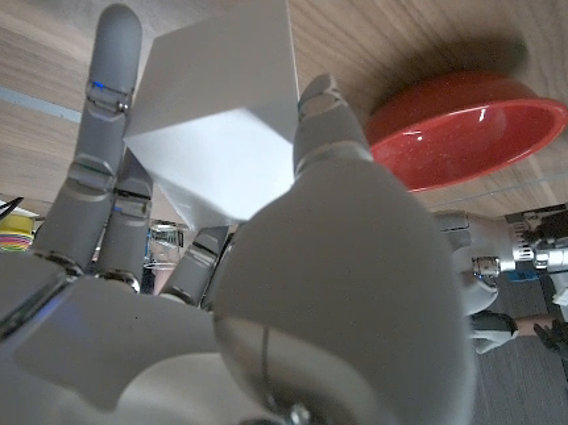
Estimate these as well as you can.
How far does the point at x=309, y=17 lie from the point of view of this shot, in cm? ~20.7 cm
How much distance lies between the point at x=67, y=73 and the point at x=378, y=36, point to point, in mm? ~235 mm
